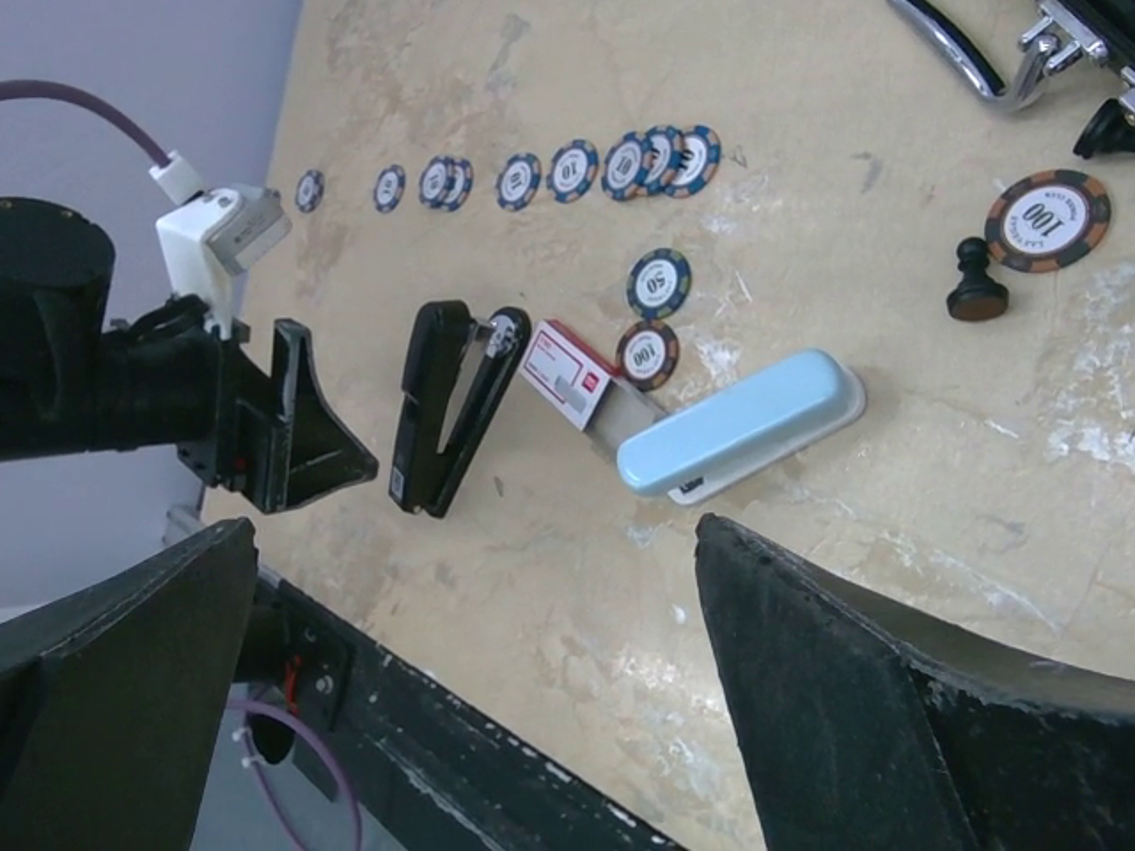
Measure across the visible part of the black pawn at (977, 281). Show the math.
Physical size ≈ 3.4 cm
Edges: (977, 238), (977, 321)
Size in the image = 321 - 238 = 83 px
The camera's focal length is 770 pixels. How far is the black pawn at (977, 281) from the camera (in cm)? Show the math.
Depth = focal length · physical size / size in the image = 770 · 3.4 / 83 = 31.5 cm
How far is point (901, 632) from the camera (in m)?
0.088
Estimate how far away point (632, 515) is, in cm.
42.2
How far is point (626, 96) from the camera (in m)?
0.459
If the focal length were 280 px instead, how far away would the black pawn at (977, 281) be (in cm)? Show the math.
Depth = focal length · physical size / size in the image = 280 · 3.4 / 83 = 11.5 cm
